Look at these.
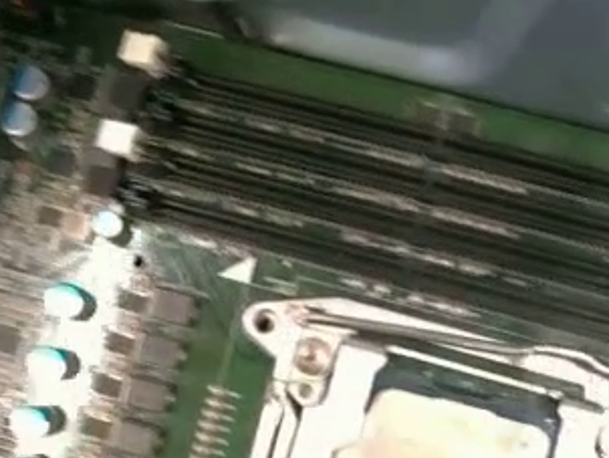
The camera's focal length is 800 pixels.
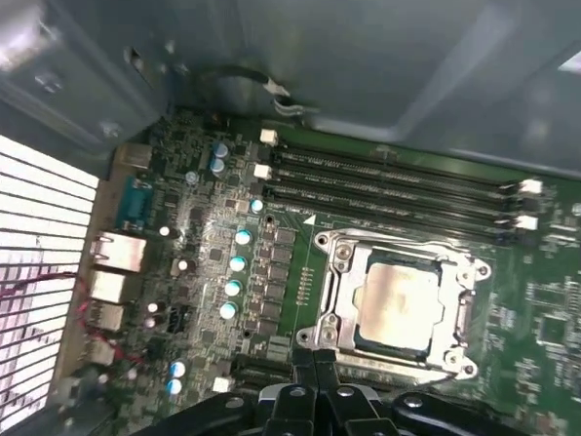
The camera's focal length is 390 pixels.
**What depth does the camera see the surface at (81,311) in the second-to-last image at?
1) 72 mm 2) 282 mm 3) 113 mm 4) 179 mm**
4)

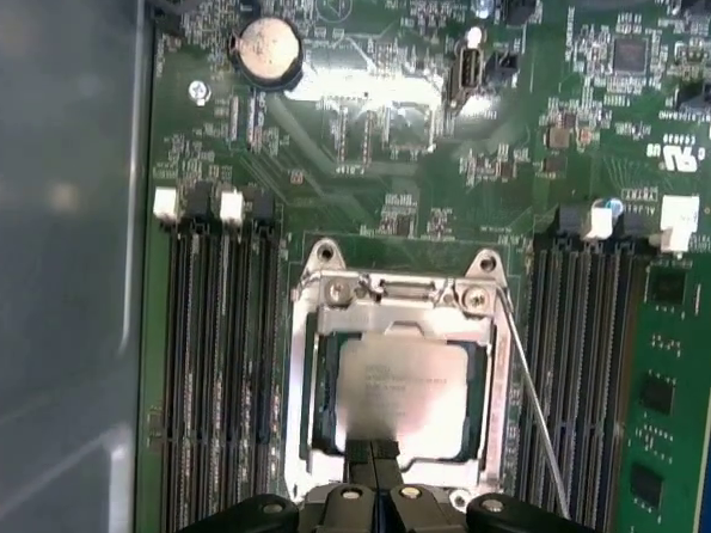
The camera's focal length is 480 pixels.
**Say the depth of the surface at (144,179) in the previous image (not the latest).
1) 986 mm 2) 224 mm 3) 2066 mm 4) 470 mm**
2)

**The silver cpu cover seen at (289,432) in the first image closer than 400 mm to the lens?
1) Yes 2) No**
1)

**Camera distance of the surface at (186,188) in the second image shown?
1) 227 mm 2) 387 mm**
1)

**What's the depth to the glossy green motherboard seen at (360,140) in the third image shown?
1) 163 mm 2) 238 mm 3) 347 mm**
1)

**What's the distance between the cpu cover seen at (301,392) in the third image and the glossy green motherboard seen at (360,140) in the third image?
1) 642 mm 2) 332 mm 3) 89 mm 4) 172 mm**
3)

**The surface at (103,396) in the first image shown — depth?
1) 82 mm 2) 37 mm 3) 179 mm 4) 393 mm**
3)

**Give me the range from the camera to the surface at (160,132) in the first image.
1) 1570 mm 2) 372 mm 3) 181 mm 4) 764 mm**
3)

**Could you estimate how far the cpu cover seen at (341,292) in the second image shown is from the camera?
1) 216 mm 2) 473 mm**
1)

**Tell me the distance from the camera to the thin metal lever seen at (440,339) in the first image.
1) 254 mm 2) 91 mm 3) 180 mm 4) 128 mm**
3)

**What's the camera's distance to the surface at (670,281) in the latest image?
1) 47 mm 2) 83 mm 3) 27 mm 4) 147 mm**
4)

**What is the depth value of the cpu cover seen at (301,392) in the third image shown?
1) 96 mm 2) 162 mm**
2)

